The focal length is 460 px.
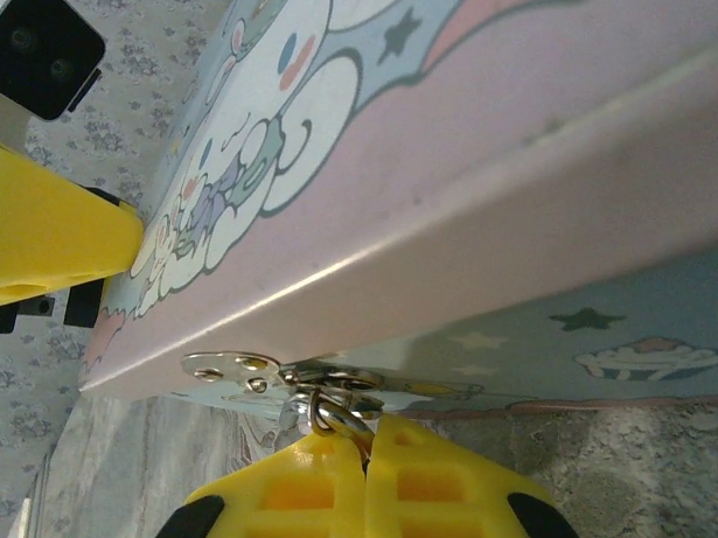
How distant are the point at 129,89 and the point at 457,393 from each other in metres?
0.691

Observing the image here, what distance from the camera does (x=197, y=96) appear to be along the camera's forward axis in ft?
0.444

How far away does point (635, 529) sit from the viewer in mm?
76

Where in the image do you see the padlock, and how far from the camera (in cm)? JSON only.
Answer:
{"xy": [326, 414], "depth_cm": 8.2}

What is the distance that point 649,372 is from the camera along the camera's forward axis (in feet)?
0.200

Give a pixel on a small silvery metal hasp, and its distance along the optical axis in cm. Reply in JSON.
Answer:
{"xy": [277, 371], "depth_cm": 7.5}

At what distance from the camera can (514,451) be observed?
99 millimetres

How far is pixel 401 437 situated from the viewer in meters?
0.083

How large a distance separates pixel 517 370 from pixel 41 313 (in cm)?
21.0

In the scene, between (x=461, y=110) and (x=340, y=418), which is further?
(x=340, y=418)

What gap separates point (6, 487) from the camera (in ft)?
2.023

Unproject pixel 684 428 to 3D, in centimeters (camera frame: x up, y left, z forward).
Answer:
(-2.7, -5.5, 7.6)

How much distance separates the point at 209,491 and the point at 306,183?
0.048 meters

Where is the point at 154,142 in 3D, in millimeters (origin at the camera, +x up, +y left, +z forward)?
(181, 293, 652)

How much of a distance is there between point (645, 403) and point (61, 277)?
13.3 cm

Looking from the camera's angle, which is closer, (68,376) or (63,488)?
(63,488)

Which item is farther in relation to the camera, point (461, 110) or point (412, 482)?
point (412, 482)

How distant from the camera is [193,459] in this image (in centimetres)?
23.1

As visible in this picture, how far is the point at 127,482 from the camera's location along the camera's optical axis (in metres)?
0.301
